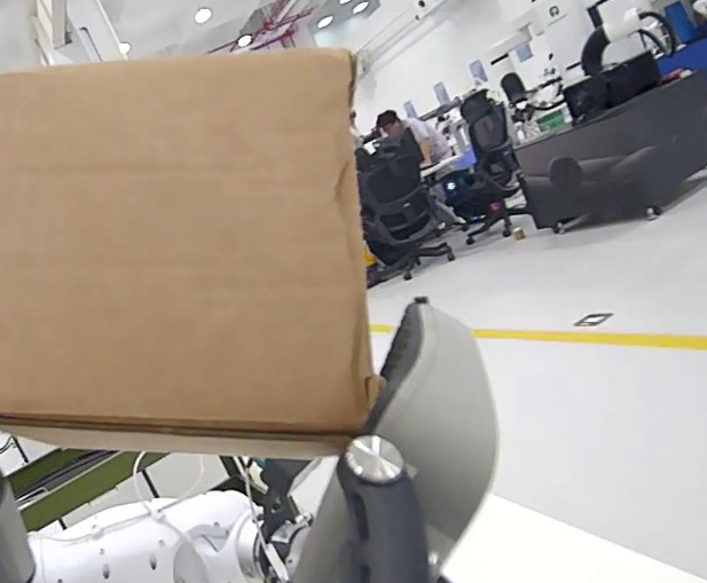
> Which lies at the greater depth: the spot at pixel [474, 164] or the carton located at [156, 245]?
the spot at pixel [474, 164]
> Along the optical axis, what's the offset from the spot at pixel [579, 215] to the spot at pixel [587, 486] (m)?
-1.91 m
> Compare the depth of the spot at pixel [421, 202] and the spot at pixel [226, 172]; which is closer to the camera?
the spot at pixel [226, 172]
